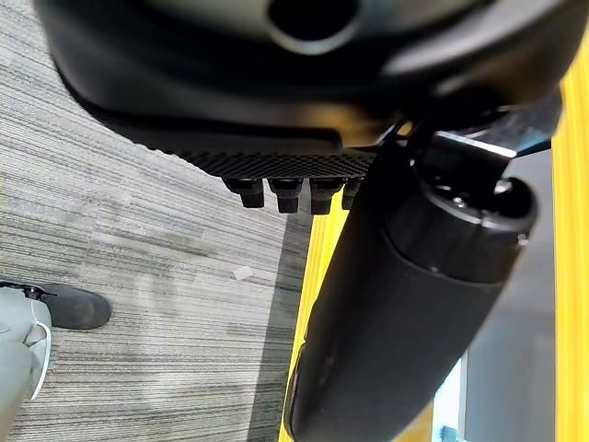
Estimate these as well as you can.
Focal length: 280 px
**Tell me the distance from the camera to the surface at (161, 268).
(a) 0.580 m
(b) 0.944 m
(c) 2.497 m
(d) 1.535 m**
a

**Looking at this photo, what's the depth of the surface at (56, 389)?
(a) 0.475 m
(b) 0.115 m
(c) 0.234 m
(d) 0.966 m**
a

**For this image, determine the depth of the surface at (306, 145).
(a) 0.046 m
(b) 0.067 m**
b

**Camera distance of the surface at (167, 150)?
(a) 0.172 m
(b) 0.048 m
(c) 0.073 m
(d) 0.112 m**
c

**Is distance camera to the surface at (248, 272) smaller than 1.2 m?
(a) Yes
(b) No**
a

**i need the depth for the surface at (426, 349)
(a) 0.046 m
(b) 0.110 m
(c) 0.169 m
(d) 0.071 m**
d

